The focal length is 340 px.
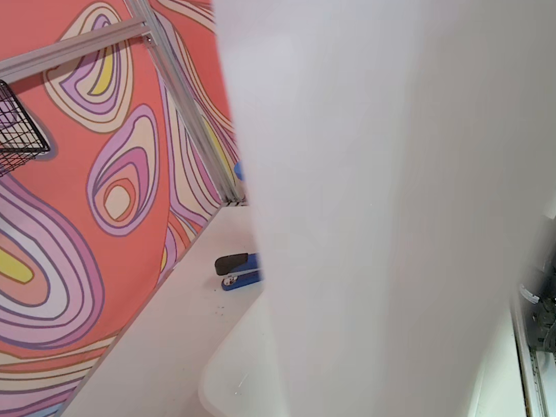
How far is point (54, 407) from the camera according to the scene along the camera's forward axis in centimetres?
70.2

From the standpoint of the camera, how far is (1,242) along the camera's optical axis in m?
0.662

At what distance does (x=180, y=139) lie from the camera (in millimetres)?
959

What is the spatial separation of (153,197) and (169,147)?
0.125 m

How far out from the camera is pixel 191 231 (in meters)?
0.987

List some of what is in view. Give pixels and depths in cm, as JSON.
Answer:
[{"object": "blue stapler", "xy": [239, 272], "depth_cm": 73.8}]

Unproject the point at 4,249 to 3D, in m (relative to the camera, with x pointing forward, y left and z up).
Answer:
(0.664, 0.418, -0.058)

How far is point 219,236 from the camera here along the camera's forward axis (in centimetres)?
91.9

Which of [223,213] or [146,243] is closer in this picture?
[146,243]

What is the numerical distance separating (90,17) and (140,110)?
18.6 centimetres

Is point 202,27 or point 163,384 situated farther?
point 202,27

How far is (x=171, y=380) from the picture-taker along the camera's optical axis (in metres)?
0.633

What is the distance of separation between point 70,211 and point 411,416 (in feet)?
2.457

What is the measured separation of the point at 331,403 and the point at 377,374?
0.077 ft

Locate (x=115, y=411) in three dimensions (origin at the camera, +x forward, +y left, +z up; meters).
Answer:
(0.631, 0.244, -0.298)

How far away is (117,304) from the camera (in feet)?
2.657

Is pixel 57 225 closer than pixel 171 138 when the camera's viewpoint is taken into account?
Yes

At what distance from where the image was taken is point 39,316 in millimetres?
698
